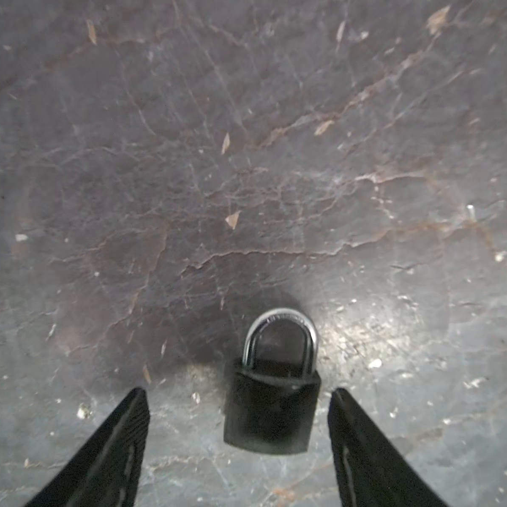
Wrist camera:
**Question:** So how far away from us is the padlock in this picture, in centimeters? Tell me briefly.
**Answer:** About 9.8 centimeters from the camera.

**Question:** vertical distance from gripper axis to the padlock (tool frame), in centimeters? Tell me briefly.
**Answer:** Approximately 0.2 centimeters up.

**Question:** How far must I translate sideways so my jaws align with the padlock, in centimeters? Tell me briefly.
**Answer:** 1.4 centimeters right, more or less.

